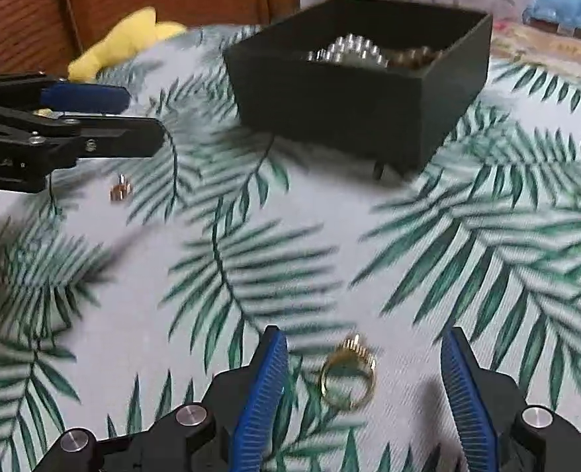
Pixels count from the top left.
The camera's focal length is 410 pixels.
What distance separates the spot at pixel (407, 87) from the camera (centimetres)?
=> 16.6 cm
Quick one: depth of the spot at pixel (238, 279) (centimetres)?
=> 17.5 cm
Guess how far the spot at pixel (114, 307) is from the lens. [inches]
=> 7.0 in
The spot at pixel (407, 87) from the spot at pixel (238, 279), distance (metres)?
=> 0.112 m
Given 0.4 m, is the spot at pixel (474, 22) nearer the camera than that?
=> yep
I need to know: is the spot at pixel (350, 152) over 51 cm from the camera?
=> nope
